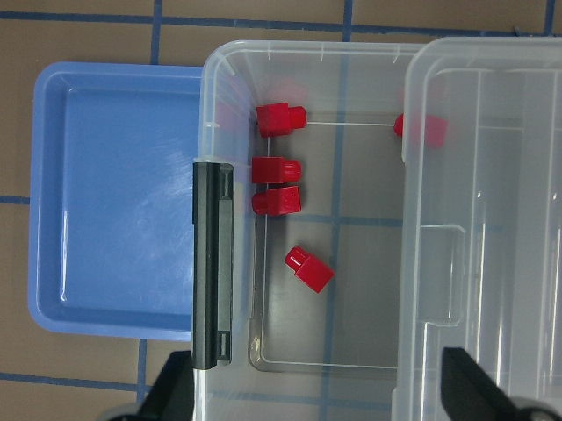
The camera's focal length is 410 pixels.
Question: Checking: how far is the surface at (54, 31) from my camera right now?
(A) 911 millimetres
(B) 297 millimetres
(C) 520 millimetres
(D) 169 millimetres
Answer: (C) 520 millimetres

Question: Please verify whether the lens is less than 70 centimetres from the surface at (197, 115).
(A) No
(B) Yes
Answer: (B) Yes

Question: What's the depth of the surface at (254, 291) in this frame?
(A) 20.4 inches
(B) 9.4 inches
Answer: (A) 20.4 inches

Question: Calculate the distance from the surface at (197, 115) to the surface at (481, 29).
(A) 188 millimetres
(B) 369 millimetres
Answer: (B) 369 millimetres

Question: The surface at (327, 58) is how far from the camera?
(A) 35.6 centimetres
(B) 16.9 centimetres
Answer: (A) 35.6 centimetres

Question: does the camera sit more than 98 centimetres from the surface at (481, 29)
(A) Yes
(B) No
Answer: (B) No

